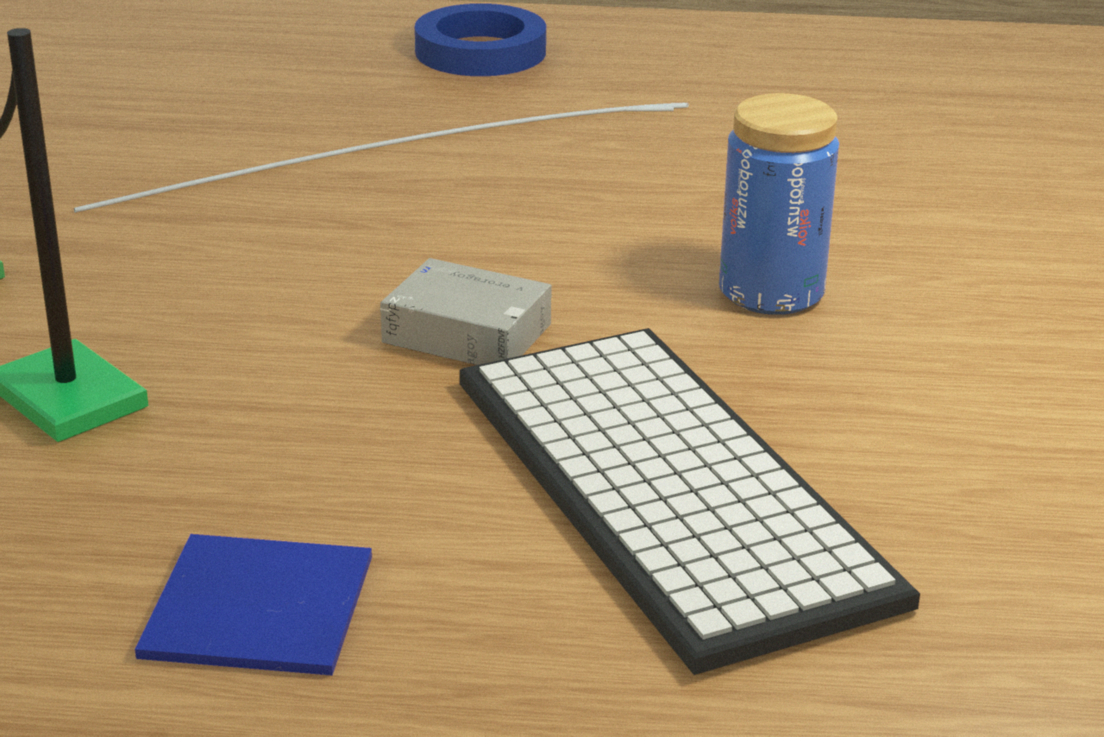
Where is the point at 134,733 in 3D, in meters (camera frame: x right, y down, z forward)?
(-0.194, 0.170, 0.886)

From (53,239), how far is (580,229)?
1.328 ft

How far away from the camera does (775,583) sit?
96.3 cm

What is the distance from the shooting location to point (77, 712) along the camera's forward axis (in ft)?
2.94

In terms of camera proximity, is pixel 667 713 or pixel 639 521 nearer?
pixel 667 713

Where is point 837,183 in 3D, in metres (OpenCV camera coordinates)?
(0.213, -0.138, 1.423)

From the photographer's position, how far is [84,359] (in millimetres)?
1154

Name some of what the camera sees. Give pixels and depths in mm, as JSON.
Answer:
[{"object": "tile", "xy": [256, 605], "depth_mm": 960}]

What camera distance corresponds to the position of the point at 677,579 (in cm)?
96.5

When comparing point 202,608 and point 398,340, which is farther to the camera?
point 398,340

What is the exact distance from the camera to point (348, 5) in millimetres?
1746

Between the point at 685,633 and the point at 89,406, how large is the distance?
39.2 centimetres

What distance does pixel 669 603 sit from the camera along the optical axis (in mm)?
953

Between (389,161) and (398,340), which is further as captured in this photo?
(389,161)

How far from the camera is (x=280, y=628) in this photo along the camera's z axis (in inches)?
37.18

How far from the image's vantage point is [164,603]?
0.96m

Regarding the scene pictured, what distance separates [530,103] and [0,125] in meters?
0.56

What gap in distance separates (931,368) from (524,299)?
0.845 feet
